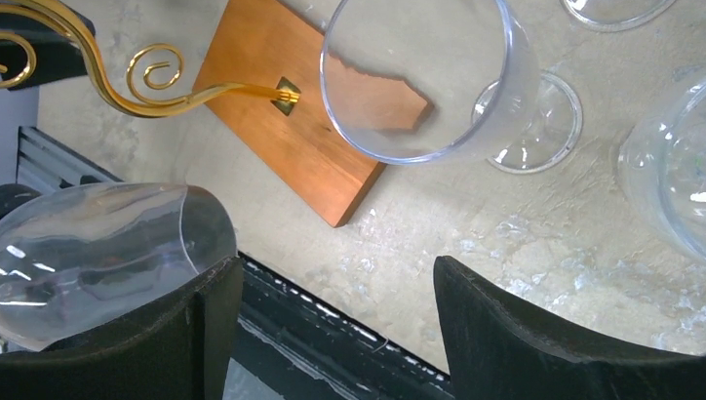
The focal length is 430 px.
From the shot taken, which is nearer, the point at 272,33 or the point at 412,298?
the point at 412,298

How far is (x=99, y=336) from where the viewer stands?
78 mm

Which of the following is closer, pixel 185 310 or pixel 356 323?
pixel 185 310

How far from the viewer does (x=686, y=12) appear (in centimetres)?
24.8

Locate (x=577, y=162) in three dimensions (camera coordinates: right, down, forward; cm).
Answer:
(14.6, -2.4, 27.9)

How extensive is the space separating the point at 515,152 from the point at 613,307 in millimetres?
120

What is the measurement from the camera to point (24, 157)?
65.7cm

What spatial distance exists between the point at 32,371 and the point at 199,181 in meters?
0.439

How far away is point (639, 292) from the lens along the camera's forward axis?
266mm

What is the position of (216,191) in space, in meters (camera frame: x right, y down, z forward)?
(-0.145, -0.009, 0.449)

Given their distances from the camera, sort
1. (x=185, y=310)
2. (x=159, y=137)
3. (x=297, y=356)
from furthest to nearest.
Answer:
(x=159, y=137) > (x=297, y=356) > (x=185, y=310)

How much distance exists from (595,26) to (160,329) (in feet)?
0.976

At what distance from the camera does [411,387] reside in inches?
13.58

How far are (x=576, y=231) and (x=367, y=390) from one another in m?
0.217

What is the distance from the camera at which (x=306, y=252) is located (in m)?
0.395

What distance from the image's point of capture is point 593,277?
0.913ft

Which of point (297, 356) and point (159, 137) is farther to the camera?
point (159, 137)

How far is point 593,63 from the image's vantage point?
10.69 inches

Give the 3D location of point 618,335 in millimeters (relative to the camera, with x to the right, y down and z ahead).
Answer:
(173, 88, 273)

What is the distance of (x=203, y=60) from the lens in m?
0.415

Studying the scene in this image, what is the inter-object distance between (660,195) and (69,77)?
0.452 m

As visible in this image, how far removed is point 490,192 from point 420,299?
0.332 feet

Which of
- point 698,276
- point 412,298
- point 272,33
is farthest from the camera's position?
point 272,33
